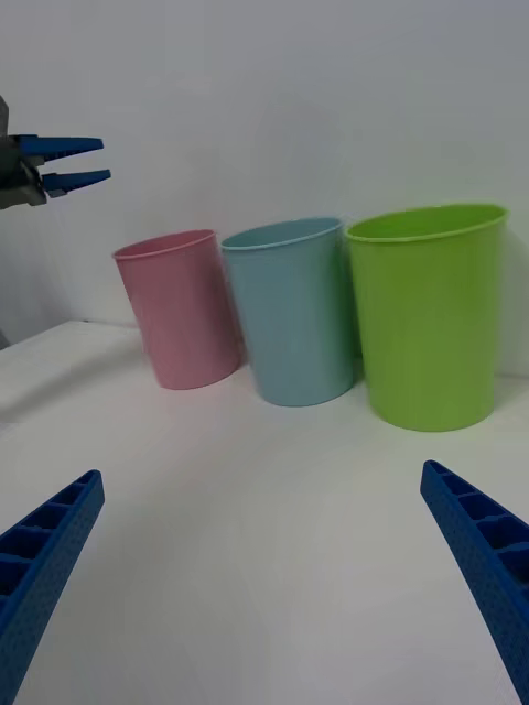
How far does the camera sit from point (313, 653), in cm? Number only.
30.7
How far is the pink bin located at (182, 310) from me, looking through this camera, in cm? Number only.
62.7
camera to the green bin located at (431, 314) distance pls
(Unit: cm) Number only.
40.8
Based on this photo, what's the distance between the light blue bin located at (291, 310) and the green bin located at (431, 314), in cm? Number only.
16.0
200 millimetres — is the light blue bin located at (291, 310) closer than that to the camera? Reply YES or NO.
NO
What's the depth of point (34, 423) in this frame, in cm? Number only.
69.2
